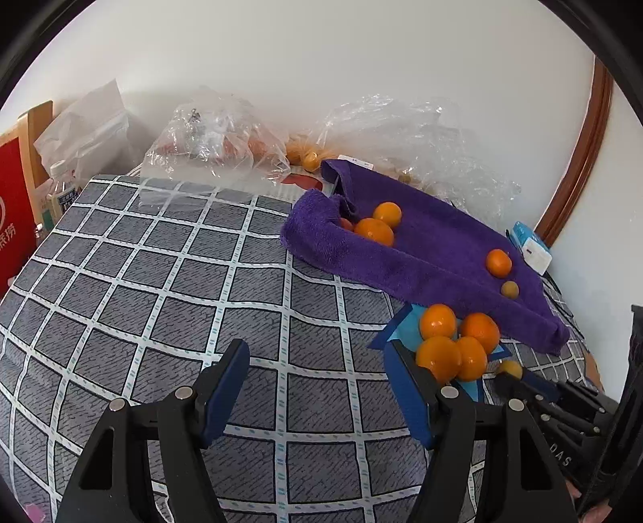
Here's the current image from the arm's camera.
Judging by depth only, is point (x=114, y=224) nearer to the viewer than the oranges at (x=437, y=357)? Write 1 for yes and 0 for no.
Answer: 0
In this image, which is closer: the yellow fruit at (x=511, y=368) or point (x=210, y=200)?
Answer: The yellow fruit at (x=511, y=368)
How far does the camera sit from the grey checked cloth at (x=160, y=281) (centimetres)?
Answer: 15 centimetres
please estimate depth for point (x=427, y=171)
In centimetres, please.
Answer: 38 centimetres
